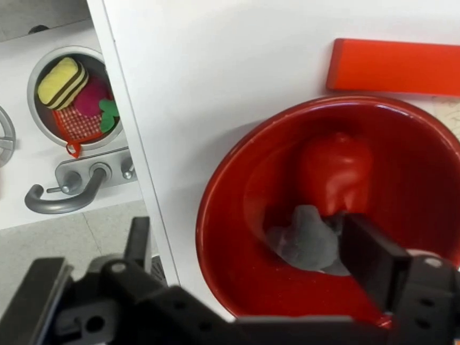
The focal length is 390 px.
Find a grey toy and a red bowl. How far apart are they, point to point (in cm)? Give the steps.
Grey toy: pixel (309, 241), depth ≈ 23.9 cm
Red bowl: pixel (419, 175), depth ≈ 23.3 cm
Offset across the image ≈ 7.5 cm
Depth offset = 23.9 − 23.3 = 0.6 cm
Straight-line distance = √(offset across the image² + depth offset²) = √(7.5² + 0.6²) = 7.5 cm
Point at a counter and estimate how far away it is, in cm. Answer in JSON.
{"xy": [180, 90], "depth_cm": 24.6}
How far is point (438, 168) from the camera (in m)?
0.22
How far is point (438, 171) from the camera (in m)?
0.22
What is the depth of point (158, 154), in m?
0.26
